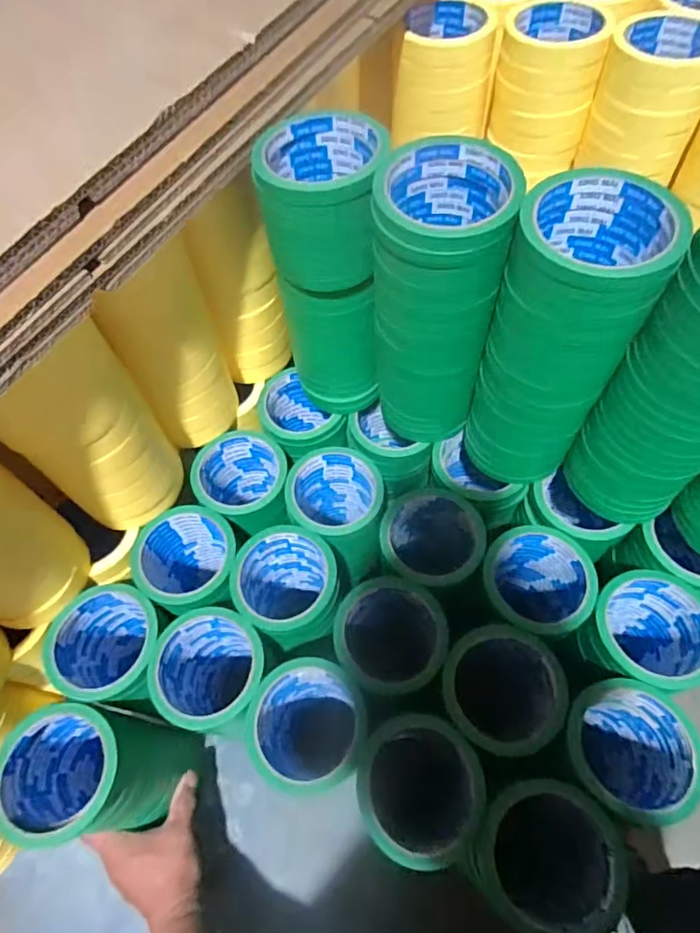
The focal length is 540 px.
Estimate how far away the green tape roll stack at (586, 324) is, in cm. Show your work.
Endpoints: (650, 180), (476, 468)
Actual span ~ 25.4 cm
Span in the image = sqrt((650 - 476)**2 + (468 - 180)**2) = 336 px
Depth = focal length * actual span / span in the image = 540 * 25.4 / 336 = 40.8 cm
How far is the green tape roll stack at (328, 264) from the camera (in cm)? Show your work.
Endpoints: (332, 112), (318, 406)
Actual span ~ 25.3 cm
Span in the image = sqrt((332 - 318)**2 + (406 - 112)**2) = 294 px
Depth = focal length * actual span / span in the image = 540 * 25.3 / 294 = 46.5 cm
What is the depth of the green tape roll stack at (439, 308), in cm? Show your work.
Endpoints: (468, 137), (392, 432)
Actual span ~ 24.8 cm
Span in the image = sqrt((468 - 392)**2 + (432 - 137)**2) = 305 px
Depth = focal length * actual span / span in the image = 540 * 24.8 / 305 = 43.9 cm
